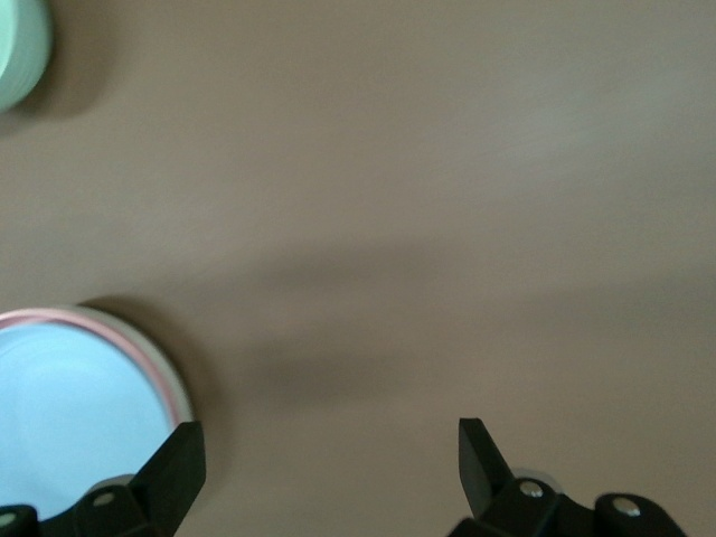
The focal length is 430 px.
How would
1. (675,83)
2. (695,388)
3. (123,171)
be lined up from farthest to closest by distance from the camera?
(123,171) > (695,388) > (675,83)

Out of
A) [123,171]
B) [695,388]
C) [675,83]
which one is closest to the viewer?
[675,83]

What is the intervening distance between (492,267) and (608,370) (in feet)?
0.363

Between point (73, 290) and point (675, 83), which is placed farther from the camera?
point (73, 290)

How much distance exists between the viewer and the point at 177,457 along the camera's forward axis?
0.127m

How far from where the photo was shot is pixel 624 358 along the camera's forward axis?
1.004 ft

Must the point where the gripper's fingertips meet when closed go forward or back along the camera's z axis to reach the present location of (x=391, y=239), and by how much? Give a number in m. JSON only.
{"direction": "forward", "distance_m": 0.158}

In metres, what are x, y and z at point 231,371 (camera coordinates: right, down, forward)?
(-0.107, 0.084, 0.355)

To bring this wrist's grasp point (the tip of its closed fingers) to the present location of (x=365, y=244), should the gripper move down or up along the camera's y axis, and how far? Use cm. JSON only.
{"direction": "up", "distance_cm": 7.9}

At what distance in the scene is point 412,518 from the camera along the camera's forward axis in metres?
0.351

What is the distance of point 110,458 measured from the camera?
347mm

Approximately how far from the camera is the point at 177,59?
1.065 ft

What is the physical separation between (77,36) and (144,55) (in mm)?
57

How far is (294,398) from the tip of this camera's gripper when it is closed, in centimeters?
19.8

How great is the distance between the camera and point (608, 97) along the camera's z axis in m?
0.286

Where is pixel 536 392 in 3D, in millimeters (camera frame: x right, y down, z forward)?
(130, 90, 320)

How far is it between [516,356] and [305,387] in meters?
0.165

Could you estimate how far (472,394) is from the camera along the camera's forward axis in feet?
1.080

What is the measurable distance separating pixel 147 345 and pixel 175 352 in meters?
0.027

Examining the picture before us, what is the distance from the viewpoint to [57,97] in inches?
13.40

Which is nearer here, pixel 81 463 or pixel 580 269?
pixel 580 269

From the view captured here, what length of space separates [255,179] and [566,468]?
321mm

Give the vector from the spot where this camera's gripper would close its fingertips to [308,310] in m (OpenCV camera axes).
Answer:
(-0.030, -0.028, 0.176)

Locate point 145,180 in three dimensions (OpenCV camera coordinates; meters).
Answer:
(-0.170, -0.071, 0.341)

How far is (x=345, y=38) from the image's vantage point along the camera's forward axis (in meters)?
0.305

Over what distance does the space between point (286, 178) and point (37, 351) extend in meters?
0.240

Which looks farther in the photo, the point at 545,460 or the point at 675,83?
the point at 545,460
